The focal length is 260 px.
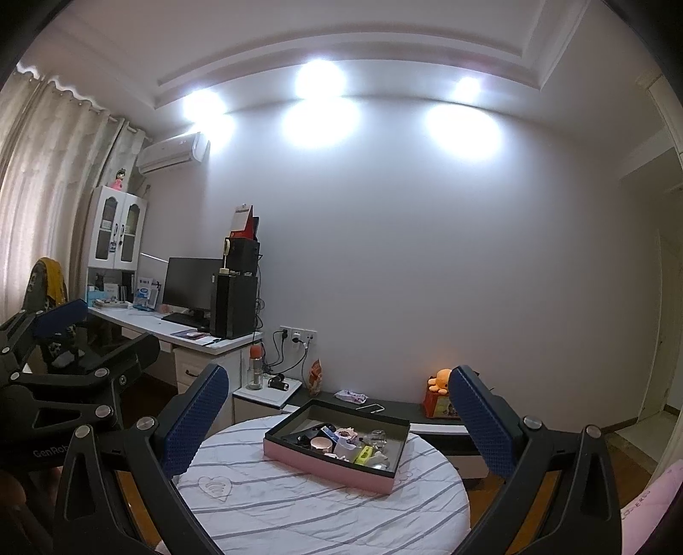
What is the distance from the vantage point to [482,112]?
1.439 metres

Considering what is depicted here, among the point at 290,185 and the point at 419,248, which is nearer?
the point at 419,248

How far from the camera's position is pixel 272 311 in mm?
1701

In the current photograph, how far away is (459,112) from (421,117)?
1.050 feet

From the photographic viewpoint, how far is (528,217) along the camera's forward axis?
139.1cm

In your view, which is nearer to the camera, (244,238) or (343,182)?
(244,238)

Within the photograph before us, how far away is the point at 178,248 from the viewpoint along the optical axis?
1.871 m

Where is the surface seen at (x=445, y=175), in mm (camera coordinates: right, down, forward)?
(715, -771, 1501)

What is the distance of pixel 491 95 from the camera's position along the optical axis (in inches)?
49.86

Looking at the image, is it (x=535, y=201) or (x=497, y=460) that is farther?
(x=535, y=201)

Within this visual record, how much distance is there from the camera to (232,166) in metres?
1.784

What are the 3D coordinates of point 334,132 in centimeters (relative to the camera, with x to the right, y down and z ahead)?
(-1.3, -114.7, 163.9)

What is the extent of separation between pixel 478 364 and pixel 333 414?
1.213 metres

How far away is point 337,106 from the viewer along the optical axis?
1.642 m

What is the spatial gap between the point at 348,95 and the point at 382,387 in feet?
7.000

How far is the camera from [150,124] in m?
1.779
